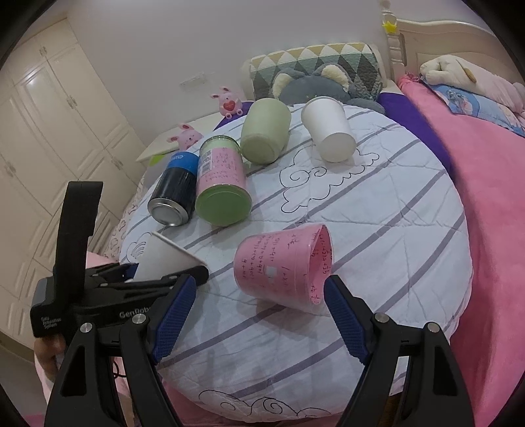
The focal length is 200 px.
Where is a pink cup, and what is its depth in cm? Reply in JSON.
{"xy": [285, 267], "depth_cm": 13.0}
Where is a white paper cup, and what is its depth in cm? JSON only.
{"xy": [323, 117], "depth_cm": 23.8}
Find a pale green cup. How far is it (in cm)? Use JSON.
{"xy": [265, 135], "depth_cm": 26.6}
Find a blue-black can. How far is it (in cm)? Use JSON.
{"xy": [172, 202], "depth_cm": 25.1}
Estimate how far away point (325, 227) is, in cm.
15.0
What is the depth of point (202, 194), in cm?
21.4
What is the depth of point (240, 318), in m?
0.177
